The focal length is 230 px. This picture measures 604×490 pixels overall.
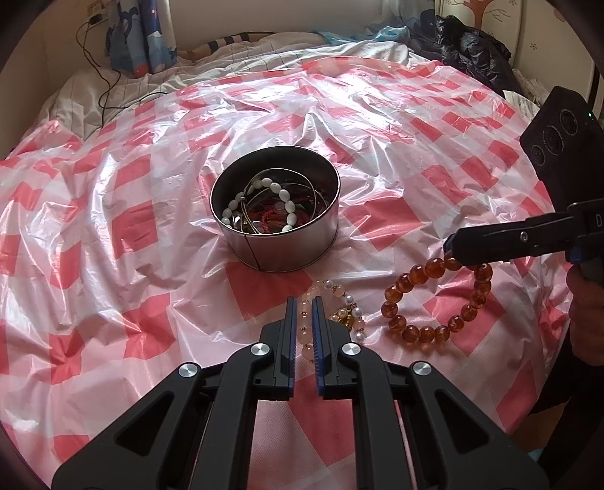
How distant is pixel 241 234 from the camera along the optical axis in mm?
139

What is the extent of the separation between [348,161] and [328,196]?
0.288 feet

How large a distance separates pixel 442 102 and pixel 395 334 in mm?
540

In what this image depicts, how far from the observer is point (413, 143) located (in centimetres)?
25.3

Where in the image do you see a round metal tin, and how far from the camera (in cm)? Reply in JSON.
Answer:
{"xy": [277, 248], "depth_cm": 14.9}

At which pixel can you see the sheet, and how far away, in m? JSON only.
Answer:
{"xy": [433, 301], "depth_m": 0.140}

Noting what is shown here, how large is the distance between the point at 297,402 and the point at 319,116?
0.327m

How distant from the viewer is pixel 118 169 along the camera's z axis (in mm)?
233

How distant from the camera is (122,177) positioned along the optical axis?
222 millimetres

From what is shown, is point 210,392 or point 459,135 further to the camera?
point 459,135

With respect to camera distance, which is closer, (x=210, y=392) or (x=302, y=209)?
(x=210, y=392)

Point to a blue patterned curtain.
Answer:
[143,34]

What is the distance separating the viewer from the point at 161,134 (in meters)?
0.299

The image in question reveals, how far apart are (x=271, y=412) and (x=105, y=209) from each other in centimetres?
25.6

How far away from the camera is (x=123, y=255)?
169 millimetres

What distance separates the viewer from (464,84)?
0.464 m

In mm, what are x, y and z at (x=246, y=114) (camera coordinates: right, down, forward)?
(-87, -215, 330)

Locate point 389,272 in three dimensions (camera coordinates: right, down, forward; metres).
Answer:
(0.064, 0.020, 0.157)

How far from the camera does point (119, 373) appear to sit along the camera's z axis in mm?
102

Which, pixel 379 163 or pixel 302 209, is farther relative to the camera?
pixel 379 163
